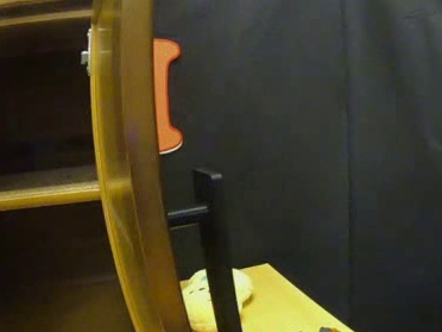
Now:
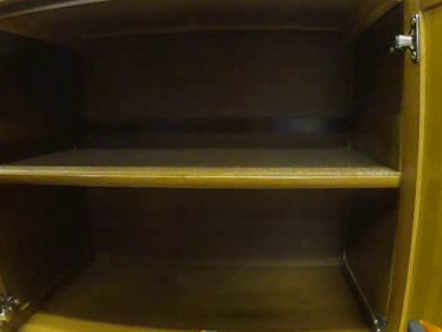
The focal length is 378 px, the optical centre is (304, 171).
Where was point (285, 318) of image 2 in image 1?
out of view
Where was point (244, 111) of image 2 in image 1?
[13, 135]
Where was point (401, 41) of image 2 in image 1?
[86, 56]
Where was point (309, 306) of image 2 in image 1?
[94, 319]
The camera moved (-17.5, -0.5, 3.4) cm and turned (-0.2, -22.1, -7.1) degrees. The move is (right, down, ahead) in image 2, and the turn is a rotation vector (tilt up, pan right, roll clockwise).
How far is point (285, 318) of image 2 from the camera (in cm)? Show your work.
In image 1: out of view, so can't triangulate
Estimated depth ≈ 56.8 cm
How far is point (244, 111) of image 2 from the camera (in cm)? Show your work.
In image 1: (13, 135)
Lens distortion: too large to triangulate
Estimated depth ≈ 70.2 cm
